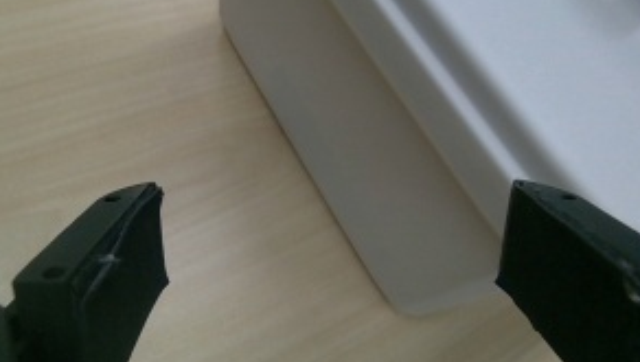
the spot at [373, 3] depth value:
15.3cm.
the spot at [134, 198] depth estimate:
8.7cm.
camera proximity the spot at [27, 95] vs the spot at [459, 36]:
The spot at [459, 36].
the spot at [290, 176] depth from viewpoint:
26.4cm.
camera-to-spot at [248, 277] distance:
23.4cm.
measured depth of the spot at [136, 110]:
25.4cm.
